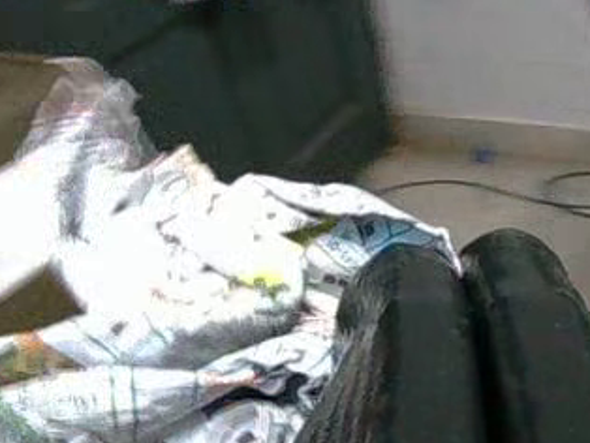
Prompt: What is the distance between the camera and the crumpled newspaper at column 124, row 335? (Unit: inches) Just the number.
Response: 4.7

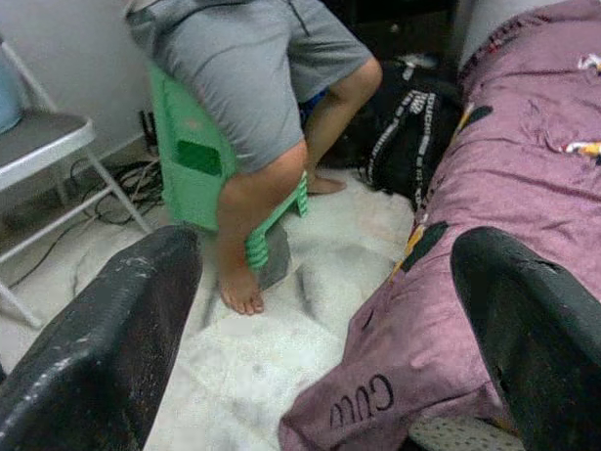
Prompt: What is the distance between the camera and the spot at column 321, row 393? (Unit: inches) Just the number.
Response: 26.4

